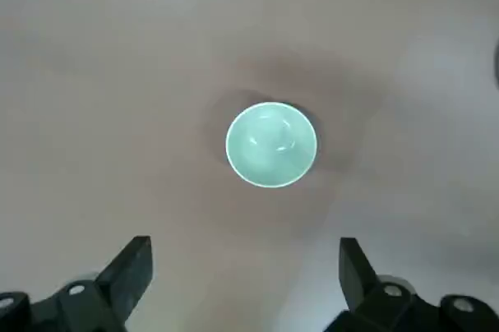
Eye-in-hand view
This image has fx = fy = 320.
Distance from the claw tips to the small green bowl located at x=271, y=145 is estimated at 0.305 metres.
